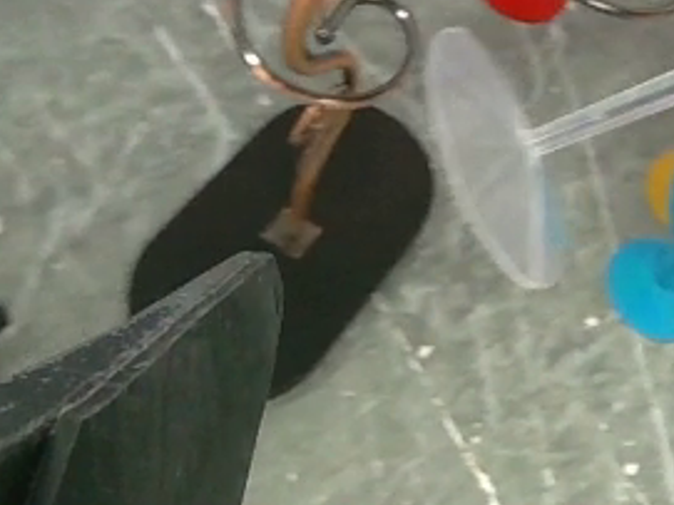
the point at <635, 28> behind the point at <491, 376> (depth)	14 cm.
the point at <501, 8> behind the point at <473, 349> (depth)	12 cm.
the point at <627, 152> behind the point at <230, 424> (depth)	55 cm.
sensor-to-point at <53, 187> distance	61 cm.
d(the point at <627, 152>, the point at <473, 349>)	20 cm.
